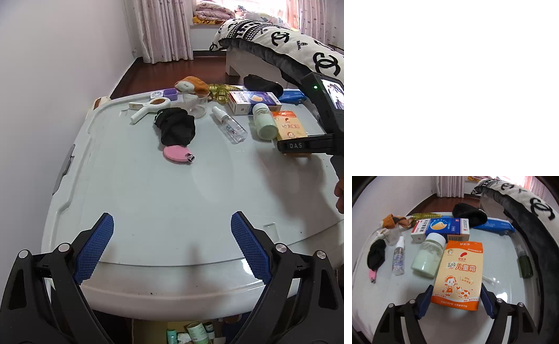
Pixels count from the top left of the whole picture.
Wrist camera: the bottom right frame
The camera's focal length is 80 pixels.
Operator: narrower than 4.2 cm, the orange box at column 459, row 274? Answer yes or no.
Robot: no
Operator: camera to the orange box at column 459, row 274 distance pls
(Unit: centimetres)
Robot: roughly 11.1 cm
